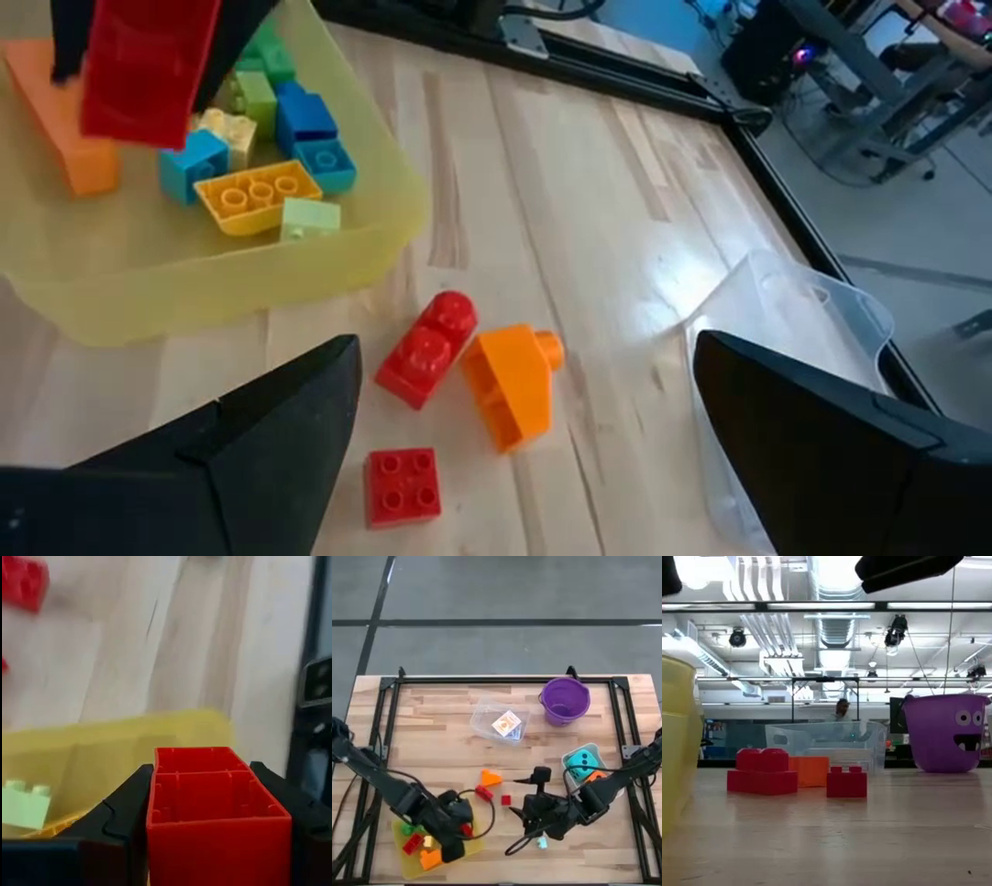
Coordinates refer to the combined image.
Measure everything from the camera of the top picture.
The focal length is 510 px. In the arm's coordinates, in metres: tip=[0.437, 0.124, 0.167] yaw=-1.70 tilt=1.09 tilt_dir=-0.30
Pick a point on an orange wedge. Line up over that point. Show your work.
Orange wedge: pixel (512, 379)
Going straight down, the gripper lands at: (399, 543)
Offset right in the image: about 0.047 m
Offset up in the image: about 0.081 m
Image right, in the arm's axes = (cos(yaw), sin(yaw)) = (cos(-1.70), sin(-1.70)) = (-0.129, -0.992)
Image up, in the arm's axes = (-sin(yaw), cos(yaw)) = (0.992, -0.129)
Move = offset right * image right + offset up * image up = 0.047 * (-0.129, -0.992) + 0.081 * (0.992, -0.129) = (0.074, -0.057) m
Goal = tip + move = (0.437, 0.124) + (0.074, -0.057) = (0.511, 0.067) m
Length of the move = sqrt(0.074^2 + (-0.057)^2) = 0.093 m
Lined up already (within 0.02 m)? 0.093 >= 0.02, so no
